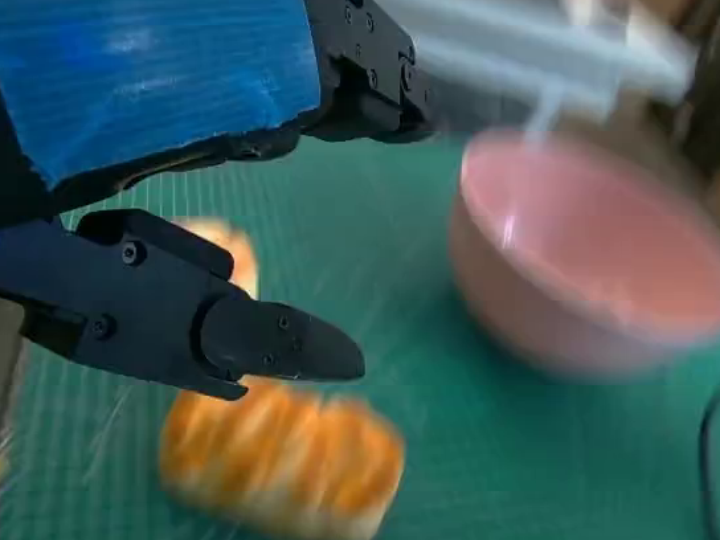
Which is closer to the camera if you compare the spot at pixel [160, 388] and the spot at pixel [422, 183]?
The spot at pixel [160, 388].
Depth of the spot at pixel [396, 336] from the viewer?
14.0 inches.
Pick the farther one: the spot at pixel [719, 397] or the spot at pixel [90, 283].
The spot at pixel [719, 397].
